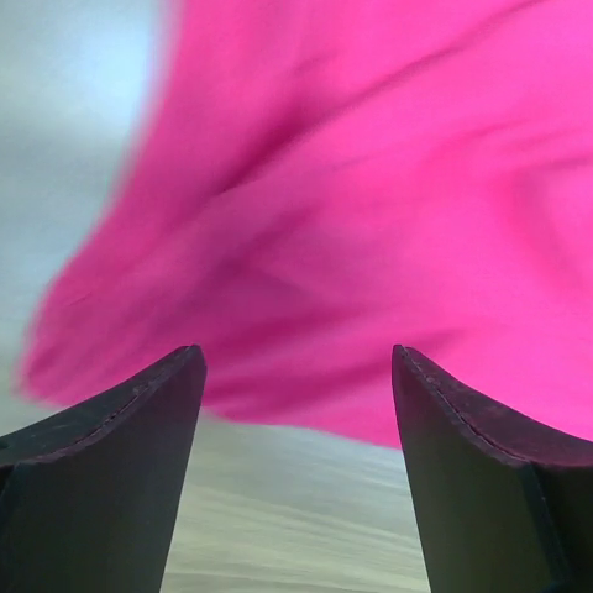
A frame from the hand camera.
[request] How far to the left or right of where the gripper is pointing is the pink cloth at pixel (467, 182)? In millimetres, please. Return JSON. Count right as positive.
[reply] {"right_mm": 64}
